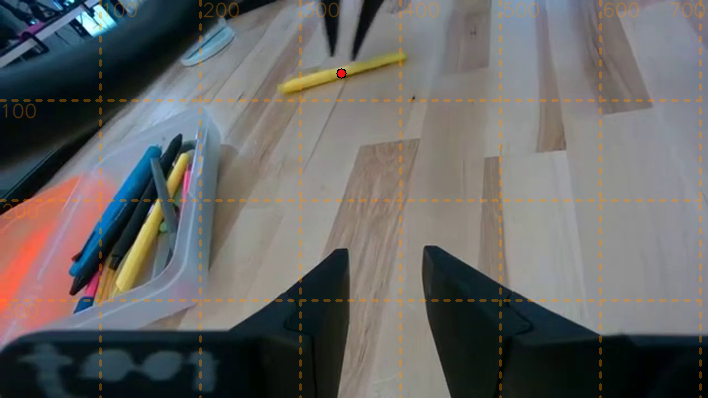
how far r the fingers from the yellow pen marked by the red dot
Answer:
11 in.
